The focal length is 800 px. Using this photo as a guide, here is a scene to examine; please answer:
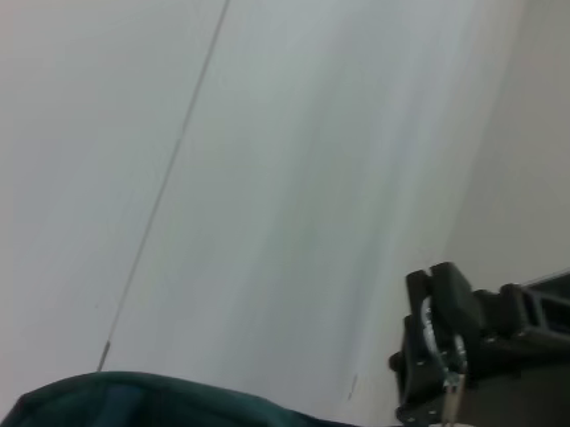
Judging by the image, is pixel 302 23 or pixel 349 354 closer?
pixel 302 23

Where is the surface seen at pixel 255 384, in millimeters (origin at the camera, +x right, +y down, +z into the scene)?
(-32, 186, 879)

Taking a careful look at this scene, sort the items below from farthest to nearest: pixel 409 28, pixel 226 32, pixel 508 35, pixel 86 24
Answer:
pixel 508 35, pixel 409 28, pixel 226 32, pixel 86 24

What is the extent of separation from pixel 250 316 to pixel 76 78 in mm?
374

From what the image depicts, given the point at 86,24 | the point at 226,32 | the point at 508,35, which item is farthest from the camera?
the point at 508,35

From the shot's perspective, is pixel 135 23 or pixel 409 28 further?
pixel 409 28

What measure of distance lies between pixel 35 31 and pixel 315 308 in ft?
1.833

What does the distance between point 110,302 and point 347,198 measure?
1.310ft

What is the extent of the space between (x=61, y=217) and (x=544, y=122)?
1.035m

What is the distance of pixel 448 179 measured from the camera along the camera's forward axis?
50.10 inches

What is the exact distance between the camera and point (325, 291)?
96.9 cm

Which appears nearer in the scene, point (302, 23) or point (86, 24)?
point (86, 24)

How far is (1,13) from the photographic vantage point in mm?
454

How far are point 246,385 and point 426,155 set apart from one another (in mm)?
460

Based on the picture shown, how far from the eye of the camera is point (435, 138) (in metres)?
1.162

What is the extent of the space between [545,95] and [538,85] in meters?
0.022

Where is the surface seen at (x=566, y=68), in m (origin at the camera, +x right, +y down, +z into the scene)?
(0.476, -0.247, 1.388)

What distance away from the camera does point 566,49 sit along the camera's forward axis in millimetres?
1394

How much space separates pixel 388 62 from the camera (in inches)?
37.19

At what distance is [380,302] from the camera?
3.776 ft

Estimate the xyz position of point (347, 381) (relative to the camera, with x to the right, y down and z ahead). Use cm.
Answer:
(8.6, 23.3, 112.1)

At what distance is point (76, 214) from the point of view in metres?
0.552

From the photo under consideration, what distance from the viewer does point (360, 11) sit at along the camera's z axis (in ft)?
2.777
